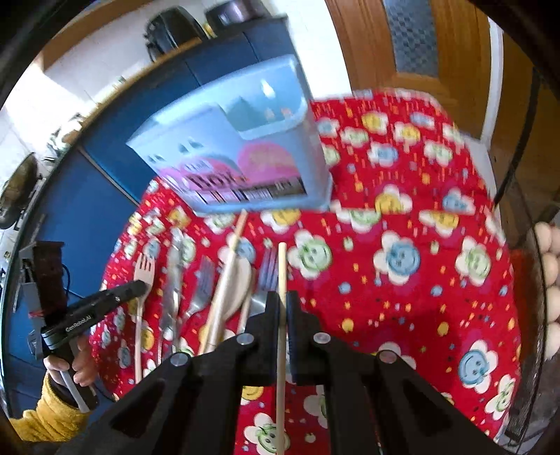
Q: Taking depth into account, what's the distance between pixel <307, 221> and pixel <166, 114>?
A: Around 20.9 centimeters.
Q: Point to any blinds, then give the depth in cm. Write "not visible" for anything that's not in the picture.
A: not visible
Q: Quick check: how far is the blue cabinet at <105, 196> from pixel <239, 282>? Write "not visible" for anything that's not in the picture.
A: Around 60.6 centimeters.
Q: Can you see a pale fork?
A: Yep.
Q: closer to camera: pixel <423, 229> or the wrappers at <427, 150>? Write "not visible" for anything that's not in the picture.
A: not visible
